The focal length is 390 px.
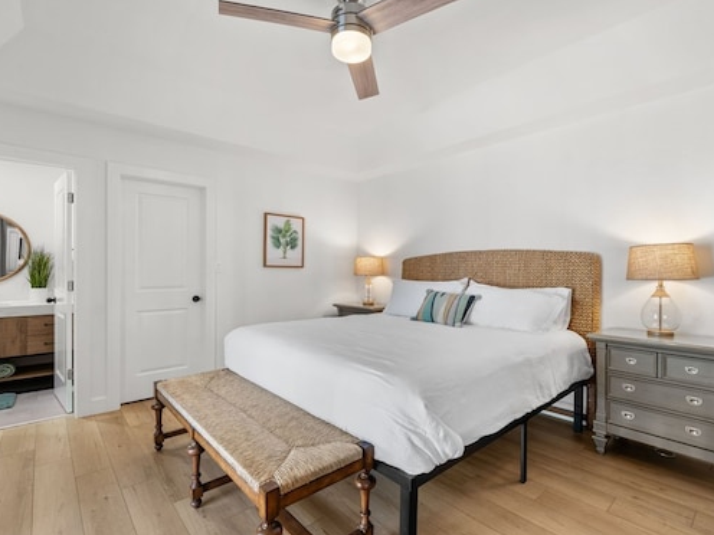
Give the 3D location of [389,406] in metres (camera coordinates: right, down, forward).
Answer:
(0.14, 0.59, 1.65)

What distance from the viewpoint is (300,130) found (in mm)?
4147

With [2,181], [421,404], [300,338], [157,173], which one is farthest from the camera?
[2,181]

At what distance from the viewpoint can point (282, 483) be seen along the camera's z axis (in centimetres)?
140

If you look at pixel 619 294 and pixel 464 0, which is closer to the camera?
pixel 464 0

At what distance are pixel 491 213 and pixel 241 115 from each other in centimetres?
256

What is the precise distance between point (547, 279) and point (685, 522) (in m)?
1.82

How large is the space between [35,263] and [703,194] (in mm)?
6108

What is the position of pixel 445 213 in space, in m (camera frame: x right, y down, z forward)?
(0.95, -0.58, 4.12)

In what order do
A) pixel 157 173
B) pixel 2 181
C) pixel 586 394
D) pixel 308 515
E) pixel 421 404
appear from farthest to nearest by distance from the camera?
pixel 2 181, pixel 157 173, pixel 586 394, pixel 308 515, pixel 421 404

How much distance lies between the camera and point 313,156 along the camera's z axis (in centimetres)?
434

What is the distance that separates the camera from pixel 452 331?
2.86 m

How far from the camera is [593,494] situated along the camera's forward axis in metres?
2.06

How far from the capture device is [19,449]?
2.65 meters

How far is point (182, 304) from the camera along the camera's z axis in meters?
3.87

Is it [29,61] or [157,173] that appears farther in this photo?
[157,173]

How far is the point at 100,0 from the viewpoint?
2.31 metres

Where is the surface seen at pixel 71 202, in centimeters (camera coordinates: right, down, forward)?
(-234, -54, 329)

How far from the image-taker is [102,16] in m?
2.45

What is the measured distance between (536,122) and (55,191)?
187 inches

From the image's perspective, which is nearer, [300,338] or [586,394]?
[300,338]

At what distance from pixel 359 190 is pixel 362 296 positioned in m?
1.43

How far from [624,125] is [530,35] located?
3.49ft
